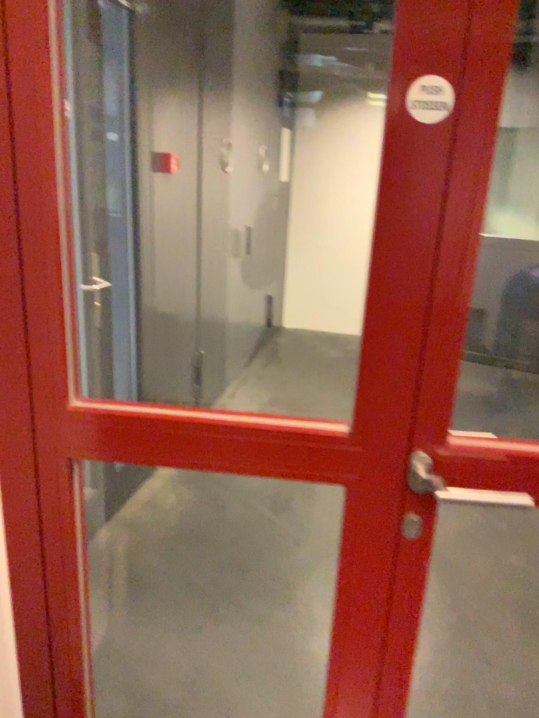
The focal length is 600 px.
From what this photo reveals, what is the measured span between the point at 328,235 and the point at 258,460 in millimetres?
1149

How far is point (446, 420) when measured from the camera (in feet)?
3.00

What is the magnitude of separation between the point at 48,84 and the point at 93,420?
53cm

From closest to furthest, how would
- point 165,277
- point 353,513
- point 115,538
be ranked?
point 353,513
point 115,538
point 165,277

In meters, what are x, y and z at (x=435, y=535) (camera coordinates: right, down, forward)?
(0.74, 0.82, 2.64)

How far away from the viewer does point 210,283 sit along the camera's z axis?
3.58 metres

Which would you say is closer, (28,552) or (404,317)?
(404,317)

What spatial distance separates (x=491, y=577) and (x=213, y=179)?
2.46m

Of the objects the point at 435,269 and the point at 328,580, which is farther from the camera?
the point at 328,580

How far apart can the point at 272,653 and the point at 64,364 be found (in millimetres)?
1391

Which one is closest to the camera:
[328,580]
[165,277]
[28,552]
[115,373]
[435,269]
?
[435,269]

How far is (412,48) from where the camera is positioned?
79 cm

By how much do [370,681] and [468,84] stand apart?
986mm

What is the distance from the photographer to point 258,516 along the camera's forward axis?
2664mm

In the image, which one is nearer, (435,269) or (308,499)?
(435,269)

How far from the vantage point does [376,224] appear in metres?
0.87

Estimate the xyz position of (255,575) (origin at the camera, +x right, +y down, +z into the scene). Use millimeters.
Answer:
(-50, 865, 2299)

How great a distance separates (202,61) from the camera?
3.16 metres

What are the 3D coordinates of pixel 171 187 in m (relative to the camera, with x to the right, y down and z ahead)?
(-0.45, -0.76, 2.76)

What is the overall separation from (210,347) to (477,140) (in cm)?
303

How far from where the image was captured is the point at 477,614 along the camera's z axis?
84.6 inches

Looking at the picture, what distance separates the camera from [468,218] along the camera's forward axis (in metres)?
0.81

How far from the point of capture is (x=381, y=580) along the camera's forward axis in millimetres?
1008
